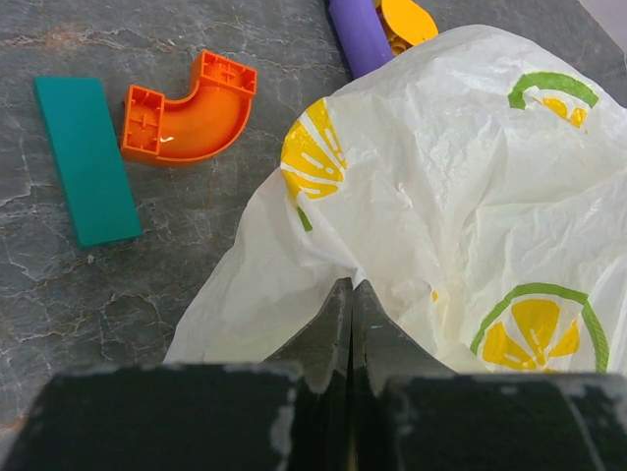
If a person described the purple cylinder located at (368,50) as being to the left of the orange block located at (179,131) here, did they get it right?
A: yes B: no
B

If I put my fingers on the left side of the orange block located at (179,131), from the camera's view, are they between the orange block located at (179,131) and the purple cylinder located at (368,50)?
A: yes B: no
B

